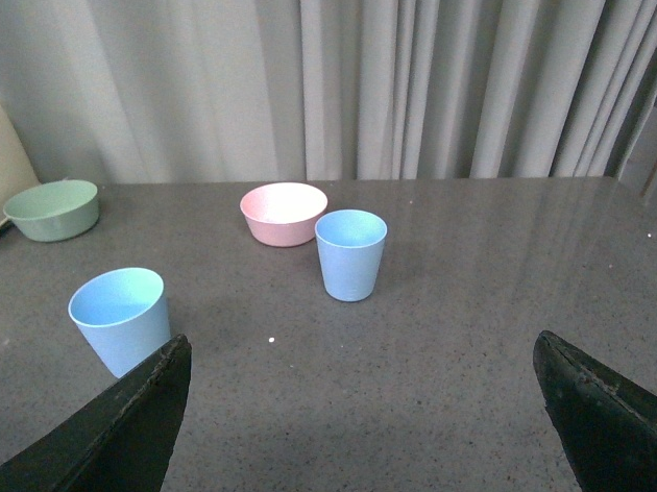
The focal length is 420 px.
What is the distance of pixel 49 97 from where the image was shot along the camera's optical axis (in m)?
0.662

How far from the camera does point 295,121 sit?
2.279ft

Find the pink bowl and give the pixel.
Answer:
(284, 215)

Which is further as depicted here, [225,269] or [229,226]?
[229,226]

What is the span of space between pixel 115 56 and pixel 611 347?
2.431 ft

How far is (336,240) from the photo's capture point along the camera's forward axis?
47.5cm

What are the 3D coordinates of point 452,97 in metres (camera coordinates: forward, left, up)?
(0.673, -0.200, 0.241)

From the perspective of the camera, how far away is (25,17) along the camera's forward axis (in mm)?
598

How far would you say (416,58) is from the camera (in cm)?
62.1

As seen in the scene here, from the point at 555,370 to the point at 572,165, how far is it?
767 millimetres

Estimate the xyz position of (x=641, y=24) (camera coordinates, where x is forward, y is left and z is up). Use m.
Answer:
(0.587, -0.441, 0.312)

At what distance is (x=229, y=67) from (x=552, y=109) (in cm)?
51.7

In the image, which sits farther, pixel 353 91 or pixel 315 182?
pixel 315 182

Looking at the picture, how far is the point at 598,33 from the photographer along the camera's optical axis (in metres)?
0.608

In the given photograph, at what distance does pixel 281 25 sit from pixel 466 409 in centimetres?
56.2

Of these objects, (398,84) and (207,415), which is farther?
(398,84)

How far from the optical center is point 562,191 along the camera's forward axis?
0.718 m

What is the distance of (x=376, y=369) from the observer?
383mm
